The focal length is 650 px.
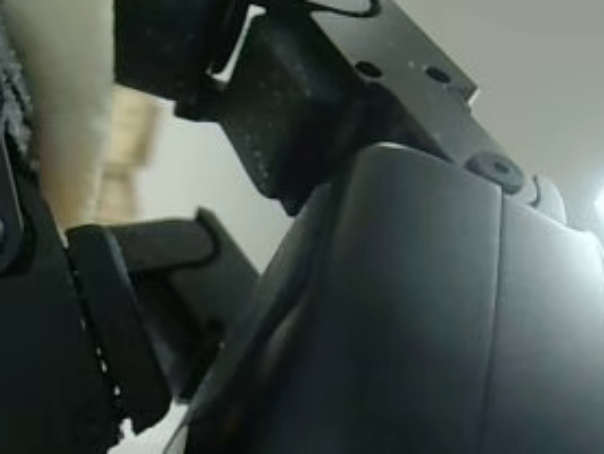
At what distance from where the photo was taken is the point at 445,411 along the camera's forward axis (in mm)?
59

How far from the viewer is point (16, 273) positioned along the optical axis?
0.227 ft

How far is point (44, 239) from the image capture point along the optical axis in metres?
0.071

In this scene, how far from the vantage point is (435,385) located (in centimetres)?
6.0

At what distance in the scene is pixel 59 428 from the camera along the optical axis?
66mm

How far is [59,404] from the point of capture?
6.6cm
